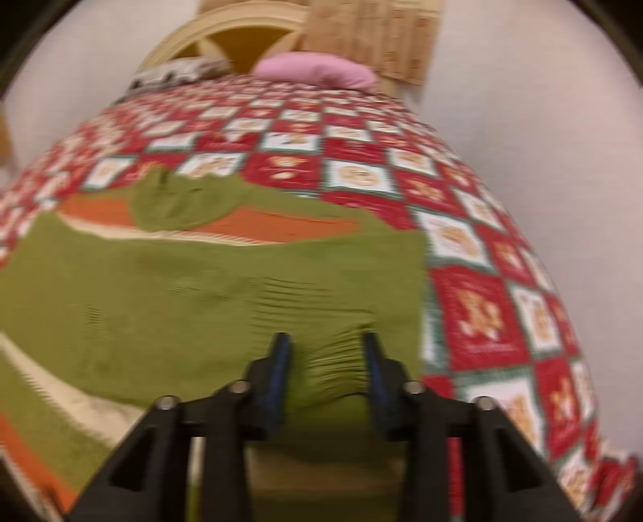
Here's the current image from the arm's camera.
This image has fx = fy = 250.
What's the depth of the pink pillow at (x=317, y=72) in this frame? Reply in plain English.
Seen from the camera, the pink pillow at (x=317, y=72) lies at a depth of 77cm.

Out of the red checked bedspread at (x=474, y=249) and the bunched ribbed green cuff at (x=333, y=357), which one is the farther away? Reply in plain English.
When the red checked bedspread at (x=474, y=249) and the bunched ribbed green cuff at (x=333, y=357) are compared by camera distance, the farther is the red checked bedspread.

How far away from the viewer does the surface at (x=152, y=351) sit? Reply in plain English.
The estimated depth of the surface at (x=152, y=351) from the camera is 10cm.

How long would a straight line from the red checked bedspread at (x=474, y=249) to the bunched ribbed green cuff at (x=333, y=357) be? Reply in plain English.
The 3D distance between the red checked bedspread at (x=474, y=249) and the bunched ribbed green cuff at (x=333, y=357) comes to 19cm.

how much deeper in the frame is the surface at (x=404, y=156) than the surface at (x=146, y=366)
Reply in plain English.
Along the viewing axis, the surface at (x=404, y=156) lies beyond the surface at (x=146, y=366) by 25cm.

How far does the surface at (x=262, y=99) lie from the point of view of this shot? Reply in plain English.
In camera coordinates, the surface at (x=262, y=99) has a depth of 52cm.

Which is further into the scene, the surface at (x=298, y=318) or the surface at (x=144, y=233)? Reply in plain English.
Of the surface at (x=298, y=318) and the surface at (x=144, y=233), the camera is farther from the surface at (x=144, y=233).

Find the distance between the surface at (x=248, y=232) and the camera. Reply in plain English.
From the lens, the surface at (x=248, y=232) is about 18cm away.

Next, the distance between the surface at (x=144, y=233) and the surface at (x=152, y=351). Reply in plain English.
distance from the surface at (x=144, y=233) to the surface at (x=152, y=351) is roughly 11cm

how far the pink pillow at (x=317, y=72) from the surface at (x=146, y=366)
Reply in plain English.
The real-world distance between the pink pillow at (x=317, y=72) and the surface at (x=146, y=366) is approximately 113cm.

